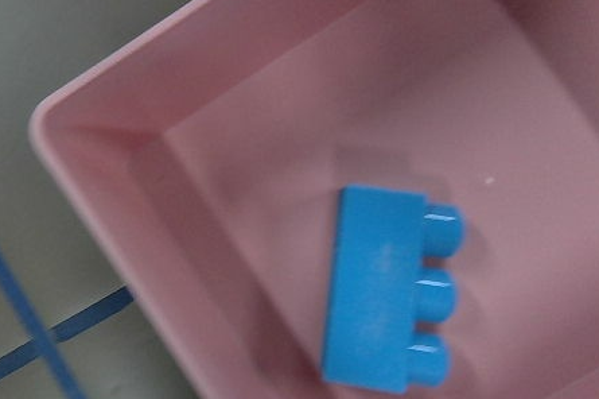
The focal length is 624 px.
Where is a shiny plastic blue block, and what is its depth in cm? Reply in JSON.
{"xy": [375, 304], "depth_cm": 29.4}
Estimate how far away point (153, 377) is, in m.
0.339
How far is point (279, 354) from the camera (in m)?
0.330
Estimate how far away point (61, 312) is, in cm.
34.4
